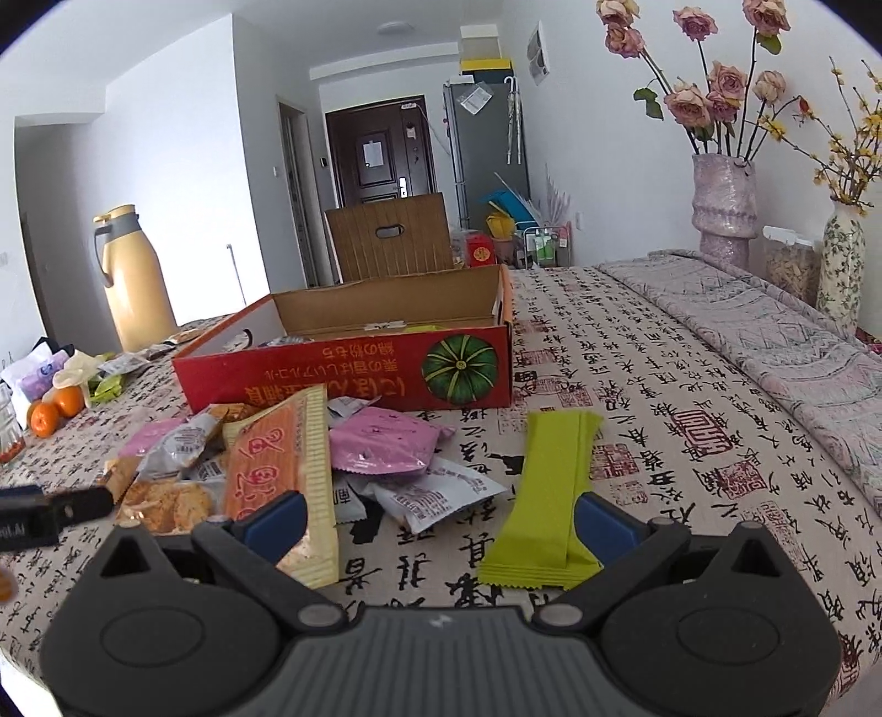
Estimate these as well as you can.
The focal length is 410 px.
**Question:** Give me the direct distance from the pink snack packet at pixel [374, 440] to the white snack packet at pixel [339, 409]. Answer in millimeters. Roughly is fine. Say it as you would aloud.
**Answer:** sixty-one millimetres

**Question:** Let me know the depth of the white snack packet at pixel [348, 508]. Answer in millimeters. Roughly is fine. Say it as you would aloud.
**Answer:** two hundred thirty-one millimetres

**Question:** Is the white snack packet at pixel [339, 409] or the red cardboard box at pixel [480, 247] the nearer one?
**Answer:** the white snack packet

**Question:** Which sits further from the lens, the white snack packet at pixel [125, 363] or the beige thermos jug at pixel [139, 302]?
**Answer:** the beige thermos jug

